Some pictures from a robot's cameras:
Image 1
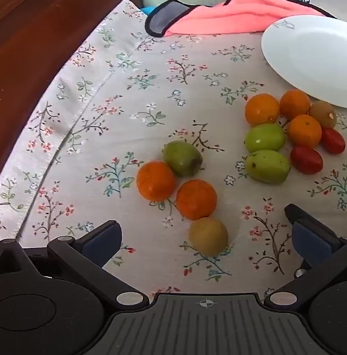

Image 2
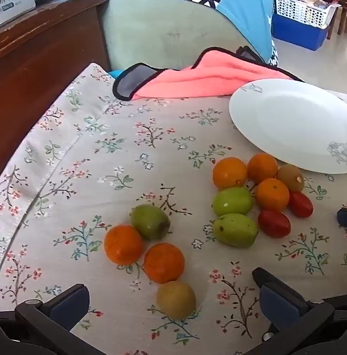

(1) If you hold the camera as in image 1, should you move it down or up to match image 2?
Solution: up
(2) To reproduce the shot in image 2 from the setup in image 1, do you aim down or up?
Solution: up
